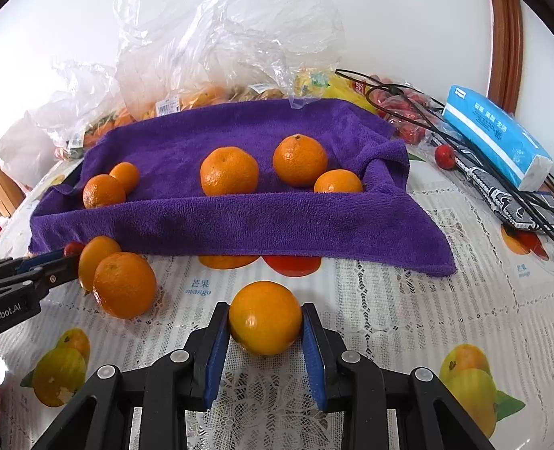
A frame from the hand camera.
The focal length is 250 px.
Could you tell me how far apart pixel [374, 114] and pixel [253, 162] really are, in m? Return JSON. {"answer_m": 0.19}
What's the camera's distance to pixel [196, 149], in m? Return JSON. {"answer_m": 0.27}
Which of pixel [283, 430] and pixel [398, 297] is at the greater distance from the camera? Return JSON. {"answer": "pixel [398, 297]"}
